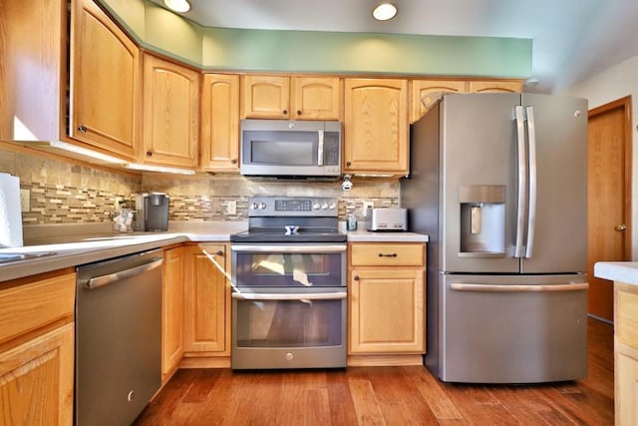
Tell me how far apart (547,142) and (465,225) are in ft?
2.18

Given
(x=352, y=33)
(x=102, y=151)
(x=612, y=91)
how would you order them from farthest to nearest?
(x=612, y=91)
(x=352, y=33)
(x=102, y=151)

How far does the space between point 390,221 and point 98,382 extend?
1.81 metres

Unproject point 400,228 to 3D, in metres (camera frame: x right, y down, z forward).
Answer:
(0.60, 0.12, 2.17)

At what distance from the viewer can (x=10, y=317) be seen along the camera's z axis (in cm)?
75

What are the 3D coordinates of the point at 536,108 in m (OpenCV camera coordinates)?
(1.26, -0.60, 1.69)

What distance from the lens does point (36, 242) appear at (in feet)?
4.27

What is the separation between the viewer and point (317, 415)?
1.48m

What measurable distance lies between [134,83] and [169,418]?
187cm

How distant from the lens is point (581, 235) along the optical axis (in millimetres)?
1704

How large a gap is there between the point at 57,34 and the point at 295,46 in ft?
4.56

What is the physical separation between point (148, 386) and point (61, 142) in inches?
47.1

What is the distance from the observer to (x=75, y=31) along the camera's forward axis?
131cm

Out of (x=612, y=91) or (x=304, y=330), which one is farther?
(x=612, y=91)

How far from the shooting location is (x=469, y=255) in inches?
67.4

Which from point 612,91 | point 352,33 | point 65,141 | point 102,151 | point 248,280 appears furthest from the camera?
point 612,91

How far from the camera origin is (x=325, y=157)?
82.8 inches

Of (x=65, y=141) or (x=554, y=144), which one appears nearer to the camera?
(x=65, y=141)

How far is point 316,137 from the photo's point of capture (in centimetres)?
209

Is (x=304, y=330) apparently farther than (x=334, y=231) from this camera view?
No

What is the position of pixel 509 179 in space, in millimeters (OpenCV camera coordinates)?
(1098, -195, 1684)

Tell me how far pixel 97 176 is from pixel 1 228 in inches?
35.7

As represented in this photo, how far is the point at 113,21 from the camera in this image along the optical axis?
1.58 meters
